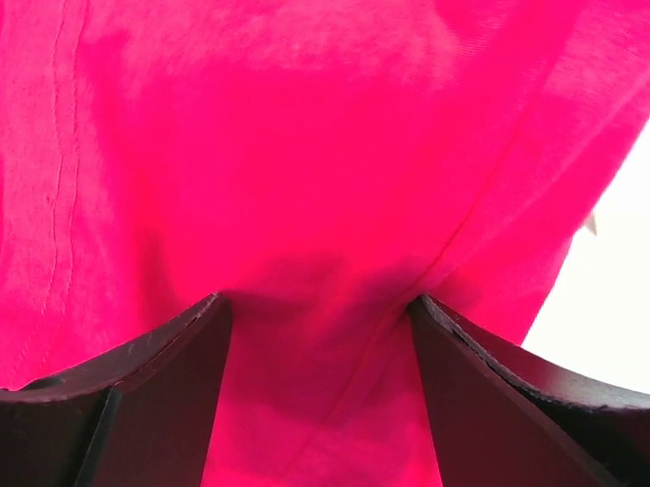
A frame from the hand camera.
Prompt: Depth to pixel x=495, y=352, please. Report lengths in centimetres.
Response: 9.1 centimetres

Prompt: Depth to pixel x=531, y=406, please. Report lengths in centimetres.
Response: 6.5 centimetres

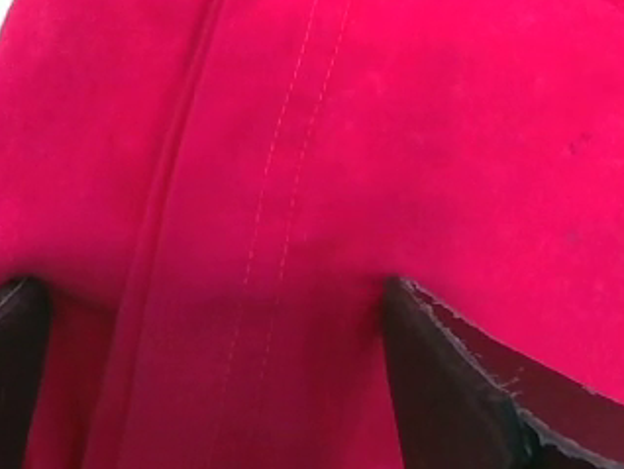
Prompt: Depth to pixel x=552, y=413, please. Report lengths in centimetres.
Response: 8.7 centimetres

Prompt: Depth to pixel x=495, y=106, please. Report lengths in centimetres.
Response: 15.6 centimetres

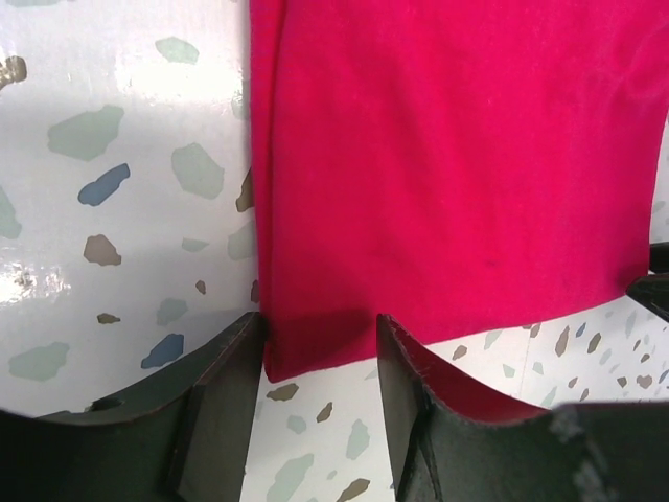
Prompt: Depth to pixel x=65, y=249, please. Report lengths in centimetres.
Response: 11.7 centimetres

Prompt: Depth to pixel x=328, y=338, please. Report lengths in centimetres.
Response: 15.9 centimetres

